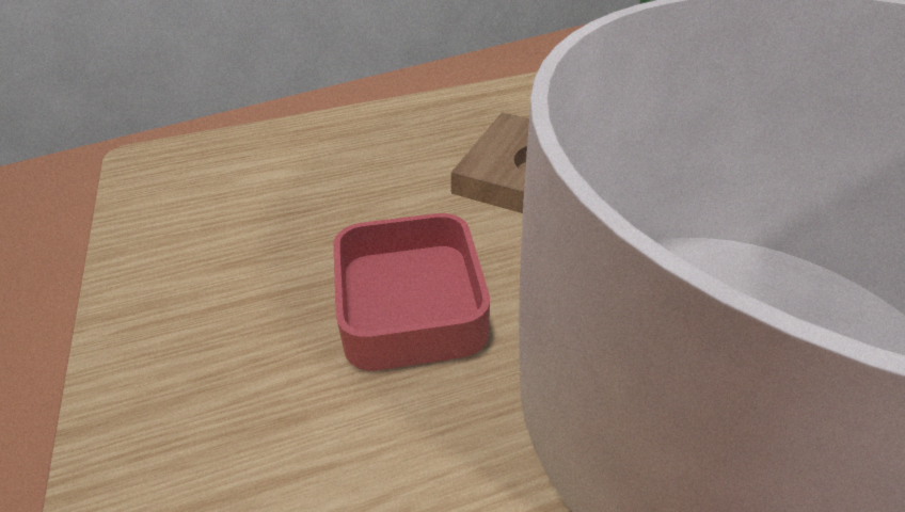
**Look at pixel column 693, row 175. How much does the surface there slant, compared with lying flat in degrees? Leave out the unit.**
88

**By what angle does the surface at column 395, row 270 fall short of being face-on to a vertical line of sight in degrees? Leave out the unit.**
0

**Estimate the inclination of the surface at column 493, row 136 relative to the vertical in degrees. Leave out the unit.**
90

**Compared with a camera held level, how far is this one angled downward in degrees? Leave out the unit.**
43

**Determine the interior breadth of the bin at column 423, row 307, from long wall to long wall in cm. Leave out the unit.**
5.5

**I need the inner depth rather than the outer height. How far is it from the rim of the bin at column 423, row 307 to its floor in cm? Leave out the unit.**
1.8

